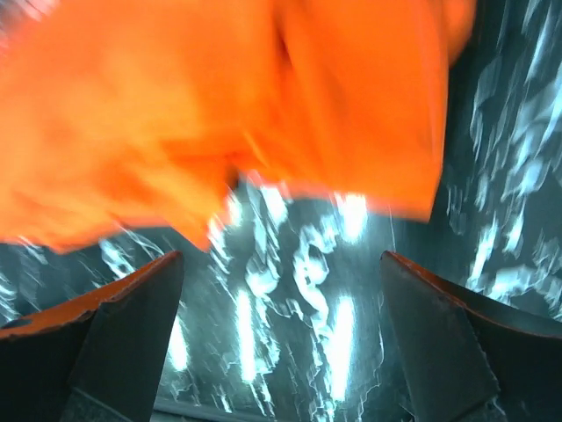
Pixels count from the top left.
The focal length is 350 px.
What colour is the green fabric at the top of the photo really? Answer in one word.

Orange

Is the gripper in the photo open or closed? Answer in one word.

Open

What's the extra depth of pixel (266,244) beyond the orange cloth near (220,105) (cm)?

around 5.3 cm

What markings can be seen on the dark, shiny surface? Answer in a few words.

Pale, irregular marble-like blotches

